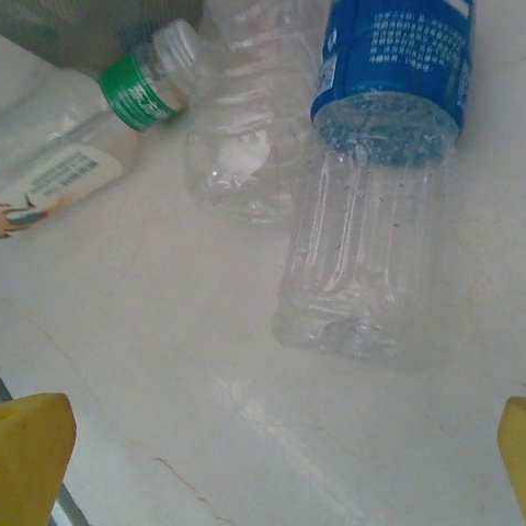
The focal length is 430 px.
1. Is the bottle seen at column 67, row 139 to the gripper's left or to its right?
left
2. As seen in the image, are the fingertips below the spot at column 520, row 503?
no
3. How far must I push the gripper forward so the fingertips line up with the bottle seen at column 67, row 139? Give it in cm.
18.9
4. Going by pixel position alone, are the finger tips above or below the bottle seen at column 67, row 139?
below
